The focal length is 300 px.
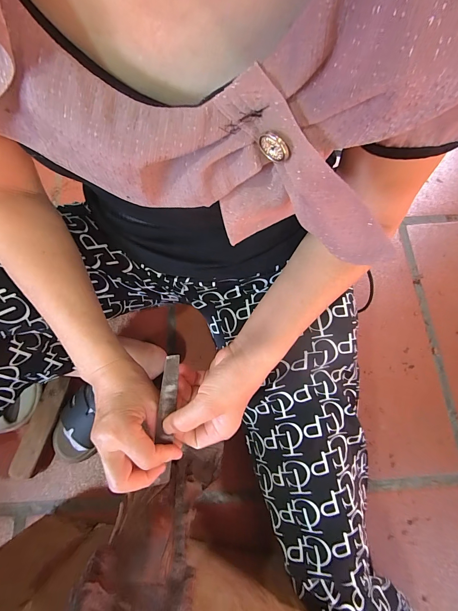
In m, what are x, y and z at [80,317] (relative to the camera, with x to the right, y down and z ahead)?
(-0.148, 0.012, 0.297)

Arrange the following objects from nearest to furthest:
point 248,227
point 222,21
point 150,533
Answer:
point 222,21 → point 248,227 → point 150,533

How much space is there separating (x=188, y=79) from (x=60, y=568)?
0.546 m

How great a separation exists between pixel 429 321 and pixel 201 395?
1.761ft

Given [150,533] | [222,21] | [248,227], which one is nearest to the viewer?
[222,21]

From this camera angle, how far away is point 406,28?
10.1 cm

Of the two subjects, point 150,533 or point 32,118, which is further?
point 150,533

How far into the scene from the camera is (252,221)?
214mm

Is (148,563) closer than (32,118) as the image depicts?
No

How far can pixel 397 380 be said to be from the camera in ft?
1.869

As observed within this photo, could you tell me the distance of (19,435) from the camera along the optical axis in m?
0.532

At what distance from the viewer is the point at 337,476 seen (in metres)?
0.361

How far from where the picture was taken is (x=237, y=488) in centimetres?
52.3

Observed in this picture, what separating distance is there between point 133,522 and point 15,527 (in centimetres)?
34.2

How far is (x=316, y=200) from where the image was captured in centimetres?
15.8

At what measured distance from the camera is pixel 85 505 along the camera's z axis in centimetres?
50.2

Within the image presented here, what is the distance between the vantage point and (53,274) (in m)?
0.292

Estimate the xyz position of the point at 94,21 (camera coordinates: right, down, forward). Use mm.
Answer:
(-62, -130, 136)

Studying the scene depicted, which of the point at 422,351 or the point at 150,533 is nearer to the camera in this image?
the point at 150,533

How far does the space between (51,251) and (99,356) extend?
113 millimetres

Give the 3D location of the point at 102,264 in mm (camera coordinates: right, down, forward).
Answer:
(-154, -50, 363)

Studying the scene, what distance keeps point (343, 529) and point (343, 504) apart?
2.6 centimetres

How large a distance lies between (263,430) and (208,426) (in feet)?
0.406
